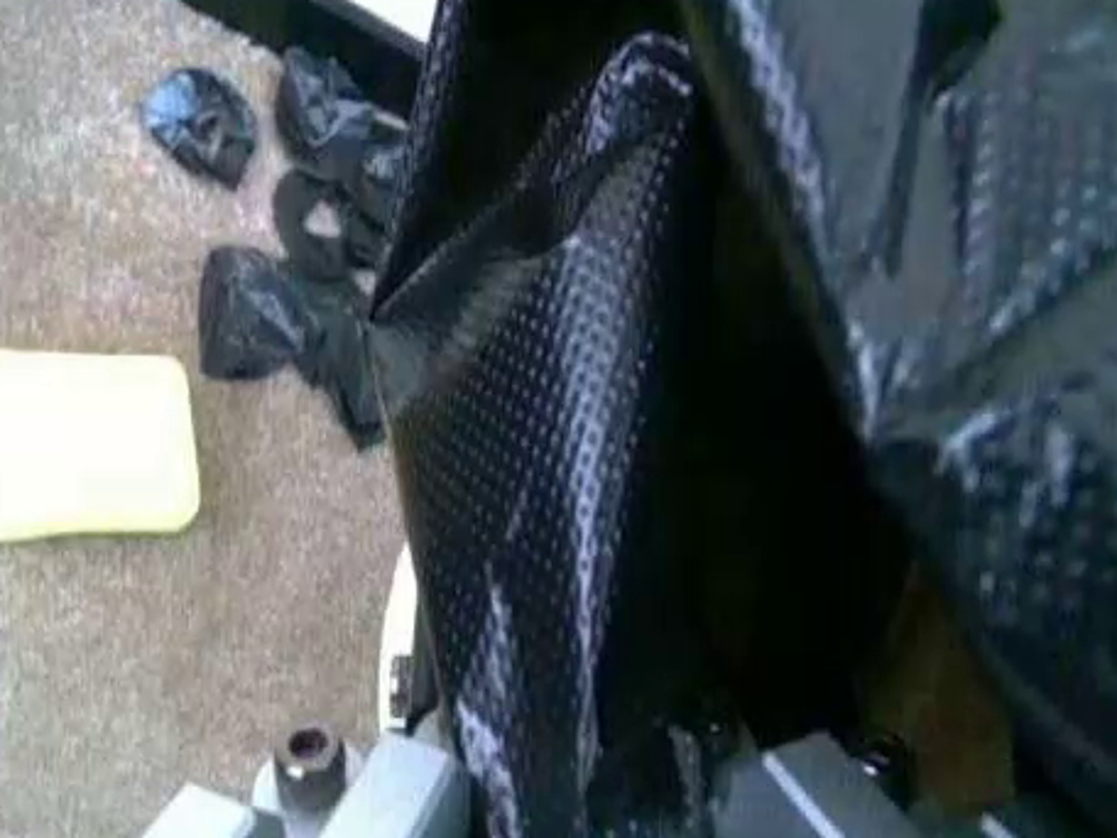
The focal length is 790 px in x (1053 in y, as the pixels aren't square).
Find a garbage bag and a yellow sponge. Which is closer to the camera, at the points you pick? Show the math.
Garbage bag: pixel (197, 113), depth: about 47.2 cm
Yellow sponge: pixel (62, 444), depth: about 37.9 cm
Compare the depths: 37.9 < 47.2
Closer to the camera: yellow sponge
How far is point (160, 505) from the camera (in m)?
0.395
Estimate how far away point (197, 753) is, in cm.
40.1
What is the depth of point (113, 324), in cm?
42.8
